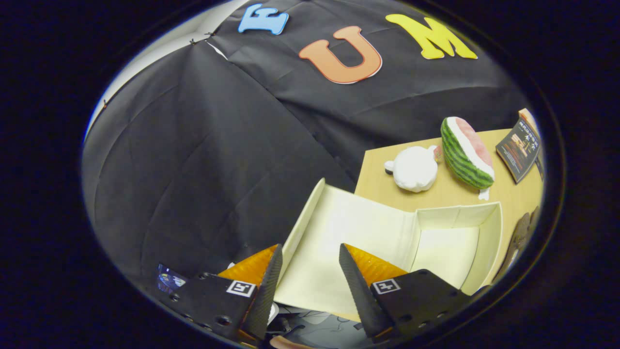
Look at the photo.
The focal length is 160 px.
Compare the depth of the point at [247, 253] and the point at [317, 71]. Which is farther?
the point at [247, 253]
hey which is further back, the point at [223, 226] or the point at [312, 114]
the point at [312, 114]
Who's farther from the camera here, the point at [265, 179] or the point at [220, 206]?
the point at [265, 179]
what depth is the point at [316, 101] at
69.1cm
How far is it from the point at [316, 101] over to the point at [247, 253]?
96.4cm
